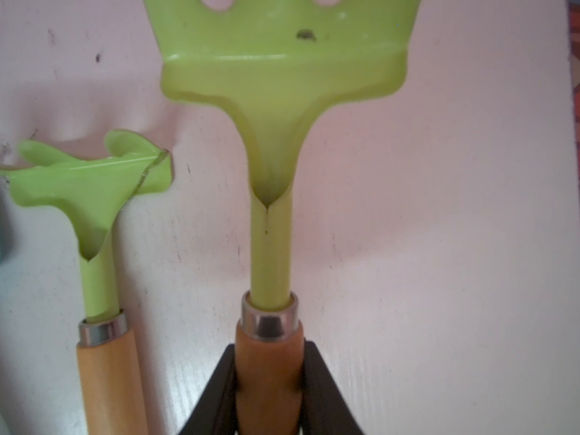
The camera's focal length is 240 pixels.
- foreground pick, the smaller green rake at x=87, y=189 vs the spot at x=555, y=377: The smaller green rake at x=87, y=189.
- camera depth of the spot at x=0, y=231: 11 cm.
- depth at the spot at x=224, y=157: 12 cm.
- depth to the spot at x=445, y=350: 16 cm.
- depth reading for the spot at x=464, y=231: 16 cm.
